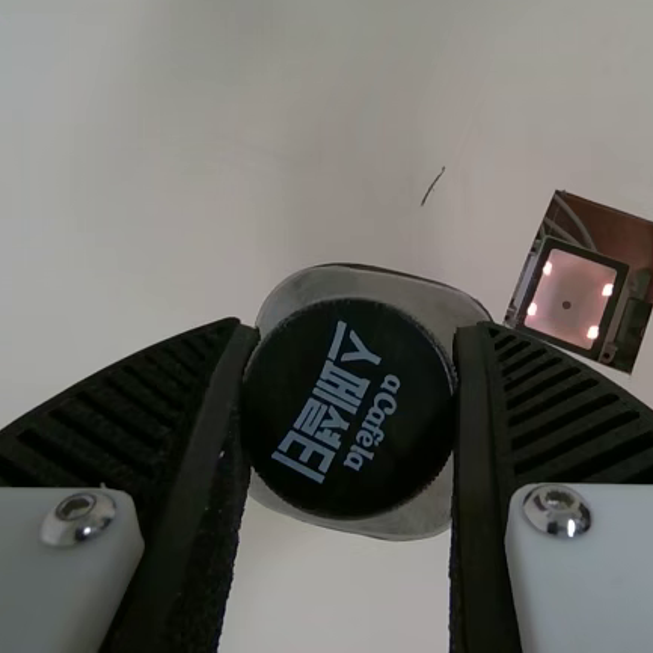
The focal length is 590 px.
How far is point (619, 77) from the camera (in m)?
0.29
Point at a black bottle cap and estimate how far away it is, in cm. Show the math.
Position in the image: (349, 385)
Endpoints: (347, 299), (347, 518)
Apparent size = 518 - 299 = 219 px
True size ~ 3.8 cm
Distance = focal length * true size / apparent size = 590 * 3.8 / 219 = 10.2 cm
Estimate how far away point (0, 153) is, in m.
0.33
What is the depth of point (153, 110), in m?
0.32
